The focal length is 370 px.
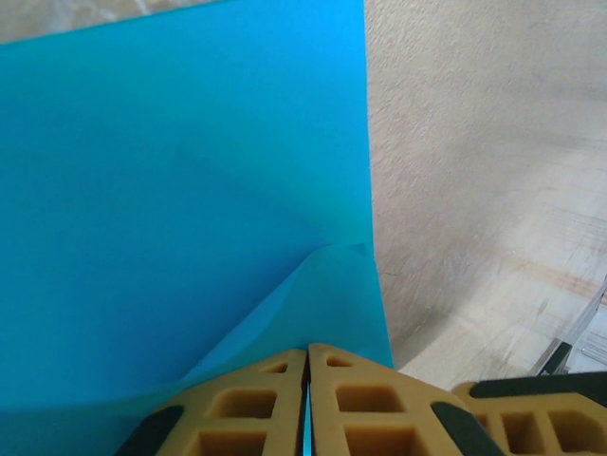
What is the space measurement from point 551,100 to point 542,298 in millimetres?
177

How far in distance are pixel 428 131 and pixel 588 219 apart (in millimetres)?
279

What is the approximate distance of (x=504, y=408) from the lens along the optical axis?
0.322 ft

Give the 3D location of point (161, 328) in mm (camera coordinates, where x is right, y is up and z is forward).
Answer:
(-24, -18, 64)

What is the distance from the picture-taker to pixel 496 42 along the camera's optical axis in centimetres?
10.7

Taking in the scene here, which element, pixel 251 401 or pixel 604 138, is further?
pixel 604 138

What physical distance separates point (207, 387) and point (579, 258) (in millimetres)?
368

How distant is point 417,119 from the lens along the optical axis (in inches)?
3.65

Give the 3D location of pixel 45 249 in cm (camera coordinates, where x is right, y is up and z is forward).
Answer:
(-3.4, -0.3, 4.9)

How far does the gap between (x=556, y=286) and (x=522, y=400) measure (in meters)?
0.244

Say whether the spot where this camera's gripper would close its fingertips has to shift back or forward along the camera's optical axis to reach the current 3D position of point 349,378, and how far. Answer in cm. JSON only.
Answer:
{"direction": "back", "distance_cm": 2.2}

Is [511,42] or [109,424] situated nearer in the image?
[109,424]

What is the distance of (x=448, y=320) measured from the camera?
154 millimetres

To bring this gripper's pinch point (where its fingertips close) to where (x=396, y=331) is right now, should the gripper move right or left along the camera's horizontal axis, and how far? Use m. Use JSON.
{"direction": "right", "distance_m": 0.032}

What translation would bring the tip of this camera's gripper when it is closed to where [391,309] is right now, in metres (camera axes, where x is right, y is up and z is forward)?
(0.028, 0.008, 0.023)

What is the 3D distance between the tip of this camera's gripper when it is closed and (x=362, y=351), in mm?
21

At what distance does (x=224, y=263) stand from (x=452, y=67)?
0.077 metres

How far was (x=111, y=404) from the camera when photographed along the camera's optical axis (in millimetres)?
62

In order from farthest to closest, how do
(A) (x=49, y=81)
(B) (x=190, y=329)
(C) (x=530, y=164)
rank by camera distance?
(C) (x=530, y=164) > (B) (x=190, y=329) > (A) (x=49, y=81)

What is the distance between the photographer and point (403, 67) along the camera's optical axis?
0.272 feet

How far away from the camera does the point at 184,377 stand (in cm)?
7.0

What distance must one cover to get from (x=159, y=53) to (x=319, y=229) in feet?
0.150

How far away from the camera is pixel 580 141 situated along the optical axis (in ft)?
0.662

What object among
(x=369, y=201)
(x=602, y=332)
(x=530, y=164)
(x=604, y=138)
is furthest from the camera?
(x=602, y=332)

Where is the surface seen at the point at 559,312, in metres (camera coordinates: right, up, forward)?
(0.248, -0.082, 0.349)

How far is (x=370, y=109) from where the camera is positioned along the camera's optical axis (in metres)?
0.080

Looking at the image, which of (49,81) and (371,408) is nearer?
(49,81)
